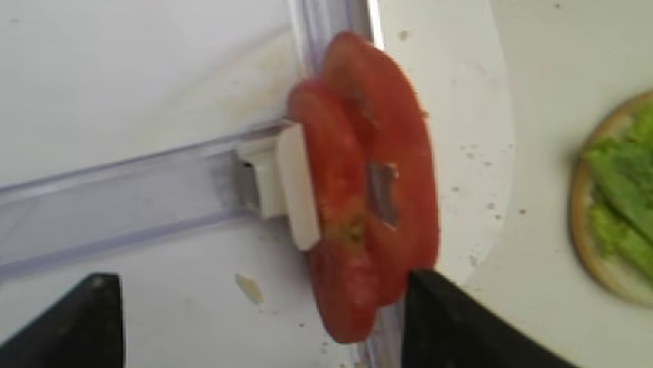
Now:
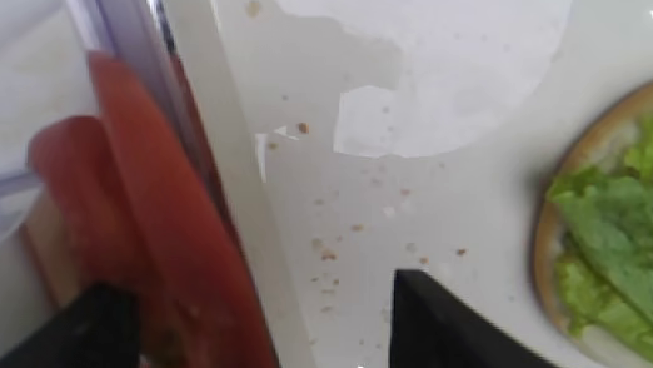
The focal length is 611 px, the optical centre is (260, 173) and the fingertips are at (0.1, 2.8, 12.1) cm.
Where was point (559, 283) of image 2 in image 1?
[592, 224]
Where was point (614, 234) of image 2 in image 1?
[626, 182]
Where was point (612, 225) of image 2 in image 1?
[624, 176]
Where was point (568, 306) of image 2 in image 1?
[600, 240]
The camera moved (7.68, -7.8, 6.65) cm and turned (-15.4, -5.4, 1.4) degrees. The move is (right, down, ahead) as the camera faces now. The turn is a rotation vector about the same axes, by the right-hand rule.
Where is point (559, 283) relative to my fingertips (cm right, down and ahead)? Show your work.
In image 1: (592, 224)
Lens distortion: small
Corrected for the turn = (592, 224) rotated by (15.4, 5.4, -1.4) degrees = (676, 47)
Shift in y = 47 - 283 = -236 px
Pixels from centre = 47 - 173 = -126 px
Depth = (focal length * move down - pixels from centre * move ahead) / shift = (611 * (-7.8) - (-126) * 6.65) / (-236) = (-4765.8 - (-837.9)) / (-236) = -3927.9 / (-236) = 16.6 cm
Right of the camera = (x - centre x) * depth / focal length = (559 - 260) * 16.6 / 611 = 8.1 cm
Down from the camera = (y - centre y) * depth / focal length = (283 - 173) * 16.6 / 611 = 3.0 cm
Offset = (right, down, depth) - fingertips = (8.1, 3.0, 16.6) - (0.1, 2.8, 12.1) = (8.0, 0.2, 4.5) cm
Between the fingers? no
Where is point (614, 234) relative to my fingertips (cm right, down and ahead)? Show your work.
In image 1: (626, 182)
Lens distortion: small
Corrected for the turn = (626, 182) rotated by (15.4, 5.4, -1.4) degrees = (723, -2)
Shift in y = -2 - 234 = -236 px
Pixels from centre = -2 - 173 = -175 px
Depth = (focal length * move down - pixels from centre * move ahead) / shift = (611 * (-7.8) - (-175) * 6.65) / (-236) = (-4765.8 - (-1163.75)) / (-236) = -3602.05 / (-236) = 15.3 cm
Right of the camera = (x - centre x) * depth / focal length = (614 - 260) * 15.3 / 611 = 8.9 cm
Down from the camera = (y - centre y) * depth / focal length = (234 - 173) * 15.3 / 611 = 1.5 cm
Offset = (right, down, depth) - fingertips = (8.9, 1.5, 15.3) - (0.1, 2.8, 12.1) = (8.8, -1.3, 3.2) cm
Between the fingers? no
